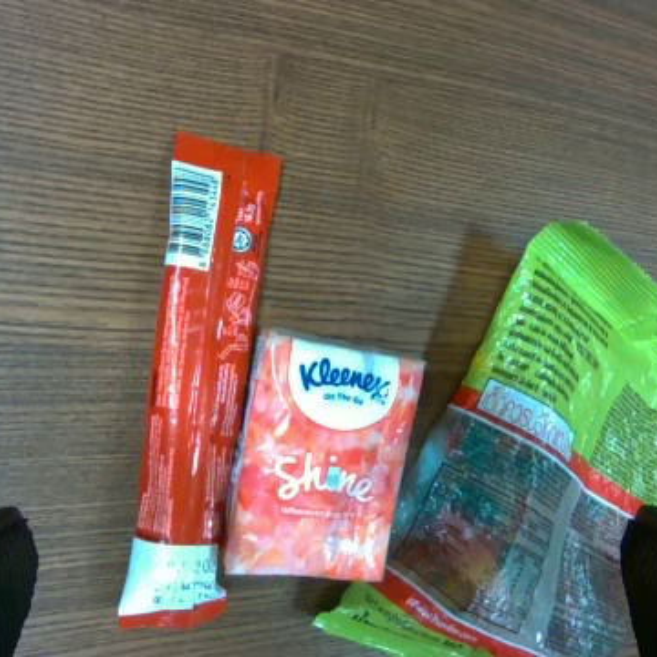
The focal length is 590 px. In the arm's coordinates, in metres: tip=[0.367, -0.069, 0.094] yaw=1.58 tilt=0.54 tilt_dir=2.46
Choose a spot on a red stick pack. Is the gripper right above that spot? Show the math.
Red stick pack: at (203, 365)
Going straight down, the gripper lands at: (220, 423)
Error right in the picture ~ -0.005 m
Error up in the picture ~ 0.018 m
Picture right, in the arm's axes = (cos(yaw), sin(yaw)) = (cos(1.58), sin(1.58)) = (-0.009, 1.000)
Picture up, in the arm's axes = (-sin(yaw), cos(yaw)) = (-1.000, -0.009)
Move = error right * picture right + error up * picture up = -0.005 * (-0.009, 1.000) + 0.018 * (-1.000, -0.009) = (-0.018, -0.005) m
New position = tip + move = (0.367, -0.069) + (-0.018, -0.005) = (0.349, -0.074) m
Length of the move = sqrt((-0.018)**2 + (-0.005)**2) = 0.019 m
Lined up (within 0.02 m)? 0.019 < 0.02, so yes
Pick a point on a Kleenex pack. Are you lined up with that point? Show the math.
Kleenex pack: at (329, 457)
Going straight down, the gripper lands at: (220, 423)
Error right in the picture ~ 0.031 m
Error up in the picture ~ -0.009 m
Picture right, in the arm's axes = (cos(yaw), sin(yaw)) = (cos(1.58), sin(1.58)) = (-0.009, 1.000)
Picture up, in the arm's axes = (-sin(yaw), cos(yaw)) = (-1.000, -0.009)
Move = error right * picture right + error up * picture up = 0.031 * (-0.009, 1.000) + (-0.009) * (-1.000, -0.009) = (0.009, 0.031) m
New position = tip + move = (0.367, -0.069) + (0.009, 0.031) = (0.376, -0.038) m
Length of the move = sqrt(0.009**2 + 0.031**2) = 0.032 m
Lined up (within 0.02 m)? 0.032 >= 0.02, so no
